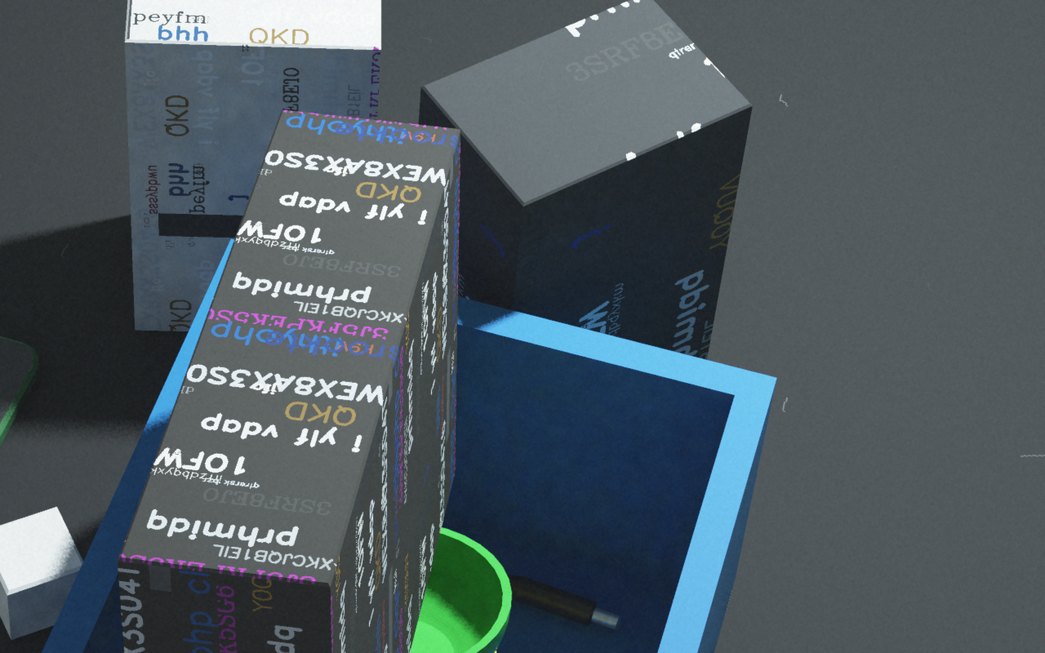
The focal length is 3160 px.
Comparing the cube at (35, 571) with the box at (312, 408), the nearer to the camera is the box.
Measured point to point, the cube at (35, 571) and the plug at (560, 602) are 0.19 m apart.
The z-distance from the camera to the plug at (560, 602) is 1.16 m.
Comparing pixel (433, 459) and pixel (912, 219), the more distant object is pixel (912, 219).
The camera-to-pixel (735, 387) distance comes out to 1.10 m.
